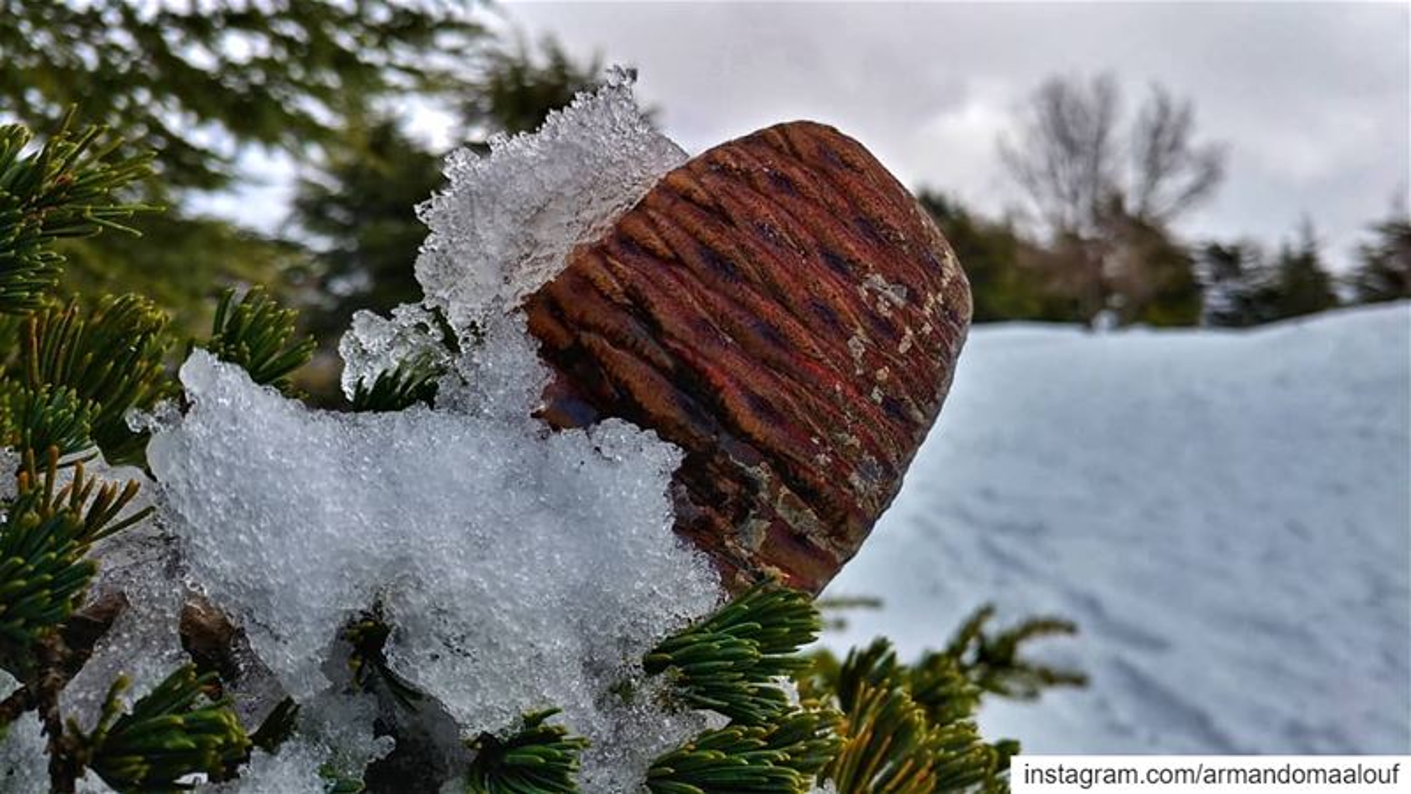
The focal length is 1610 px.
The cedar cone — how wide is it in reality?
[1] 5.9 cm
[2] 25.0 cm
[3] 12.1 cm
[1]
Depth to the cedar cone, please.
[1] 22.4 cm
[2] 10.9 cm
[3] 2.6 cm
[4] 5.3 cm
[1]
